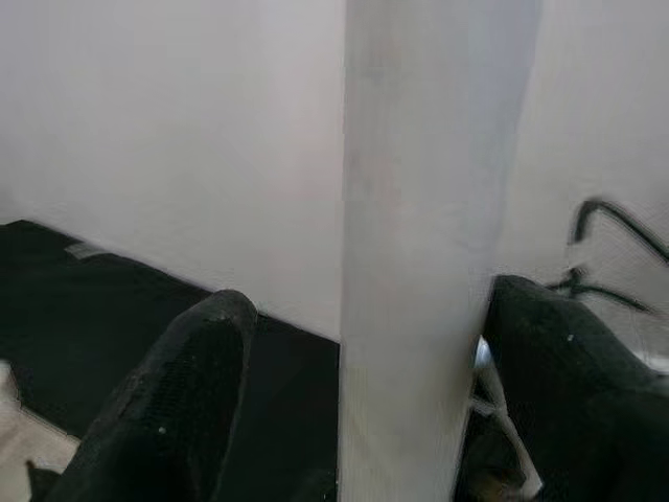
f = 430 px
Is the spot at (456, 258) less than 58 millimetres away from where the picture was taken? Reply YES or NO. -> NO.
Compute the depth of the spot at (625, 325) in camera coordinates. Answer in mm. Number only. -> 268
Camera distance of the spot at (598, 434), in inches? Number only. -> 2.4
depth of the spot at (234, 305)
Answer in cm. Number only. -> 8.8
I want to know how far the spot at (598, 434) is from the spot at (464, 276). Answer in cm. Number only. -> 3.3
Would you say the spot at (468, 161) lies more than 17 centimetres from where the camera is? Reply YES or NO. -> NO.
